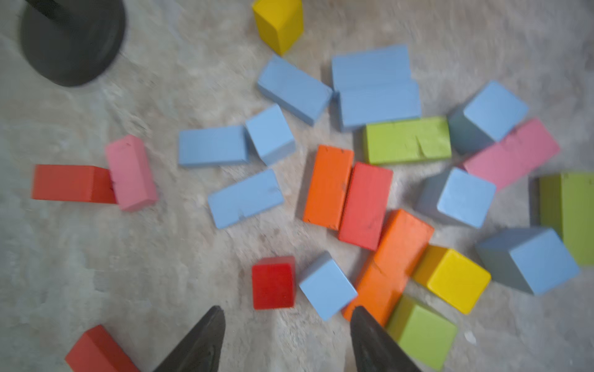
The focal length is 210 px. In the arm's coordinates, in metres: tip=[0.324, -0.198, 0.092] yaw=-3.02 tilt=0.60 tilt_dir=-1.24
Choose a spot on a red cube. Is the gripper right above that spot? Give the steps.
Red cube: at (273, 283)
Spot straight below the gripper: (299, 278)
Gap right in the picture ~ -0.018 m
Gap up in the picture ~ -0.003 m
Picture right, in the arm's axes = (cos(yaw), sin(yaw)) = (cos(-3.02), sin(-3.02)) = (-0.993, -0.121)
Picture up, in the arm's axes = (-sin(yaw), cos(yaw)) = (0.121, -0.993)
Move = gap right * picture right + gap up * picture up = -0.018 * (-0.993, -0.121) + (-0.003) * (0.121, -0.993) = (0.018, 0.005) m
Goal = tip + move = (0.324, -0.198) + (0.018, 0.005) = (0.342, -0.193) m
Length of the move = sqrt(0.018**2 + 0.005**2) = 0.019 m
Lined up (within 0.02 m)? 0.019 < 0.02, so yes
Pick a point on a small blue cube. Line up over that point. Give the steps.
Small blue cube: at (326, 285)
Spot straight below the gripper: (299, 278)
Gap right in the picture ~ 0.019 m
Gap up in the picture ~ -0.003 m
Picture right, in the arm's axes = (cos(yaw), sin(yaw)) = (cos(-3.02), sin(-3.02)) = (-0.993, -0.121)
Picture up, in the arm's axes = (-sin(yaw), cos(yaw)) = (0.121, -0.993)
Move = gap right * picture right + gap up * picture up = 0.019 * (-0.993, -0.121) + (-0.003) * (0.121, -0.993) = (-0.019, 0.001) m
Goal = tip + move = (0.324, -0.198) + (-0.019, 0.001) = (0.305, -0.197) m
Length of the move = sqrt((-0.019)**2 + 0.001**2) = 0.019 m
Lined up to begin with (within 0.02 m)? 0.019 < 0.02, so yes
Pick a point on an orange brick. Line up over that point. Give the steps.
Orange brick: at (390, 267)
Spot straight below the gripper: (299, 278)
Gap right in the picture ~ 0.065 m
Gap up in the picture ~ 0.006 m
Picture right, in the arm's axes = (cos(yaw), sin(yaw)) = (cos(-3.02), sin(-3.02)) = (-0.993, -0.121)
Picture up, in the arm's axes = (-sin(yaw), cos(yaw)) = (0.121, -0.993)
Move = gap right * picture right + gap up * picture up = 0.065 * (-0.993, -0.121) + 0.006 * (0.121, -0.993) = (-0.064, -0.014) m
Goal = tip + move = (0.324, -0.198) + (-0.064, -0.014) = (0.260, -0.212) m
Length of the move = sqrt((-0.064)**2 + (-0.014)**2) = 0.066 m
Lined up to begin with (within 0.02 m)? 0.066 >= 0.02, so no
